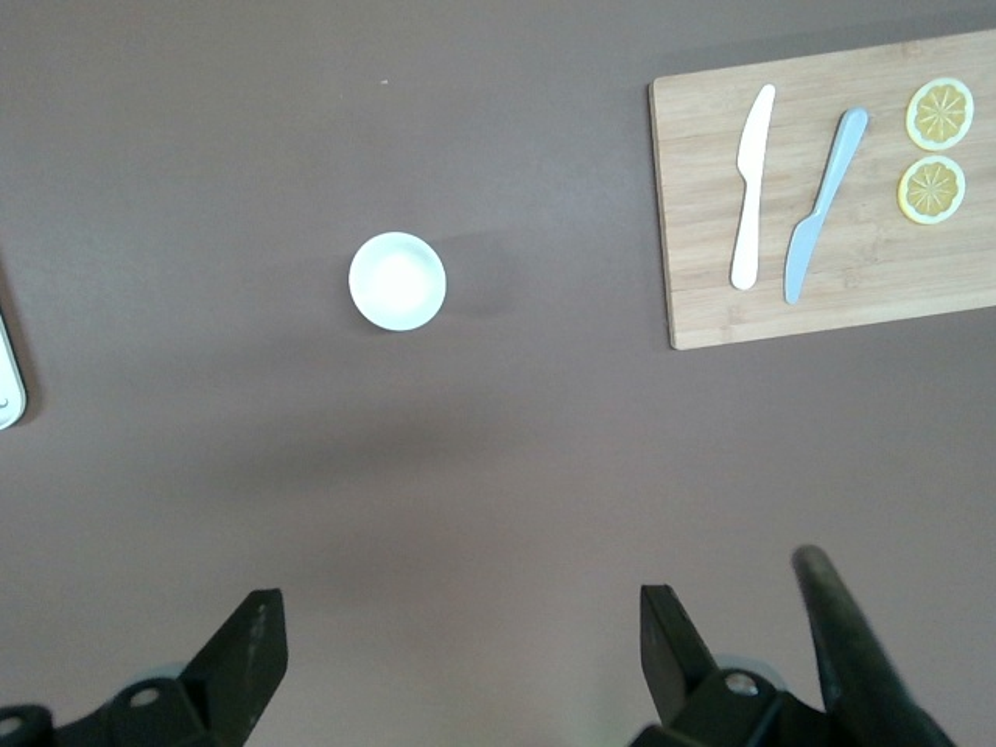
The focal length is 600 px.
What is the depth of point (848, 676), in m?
0.104
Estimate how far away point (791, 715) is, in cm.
10.0
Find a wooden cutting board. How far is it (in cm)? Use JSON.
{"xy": [864, 249], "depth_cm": 54.4}
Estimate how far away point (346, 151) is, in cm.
52.9
